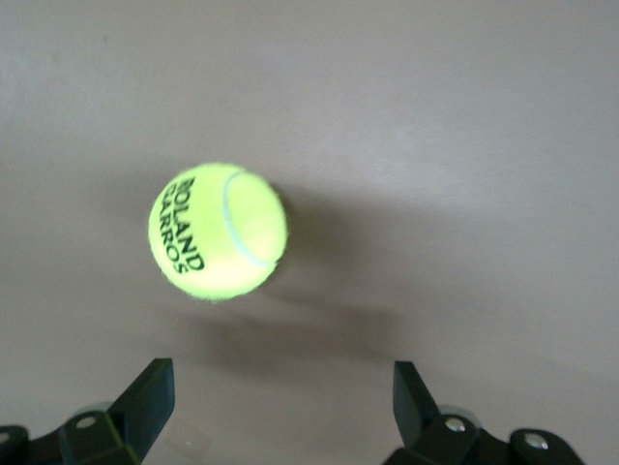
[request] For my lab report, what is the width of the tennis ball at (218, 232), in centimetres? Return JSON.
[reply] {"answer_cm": 6.3}
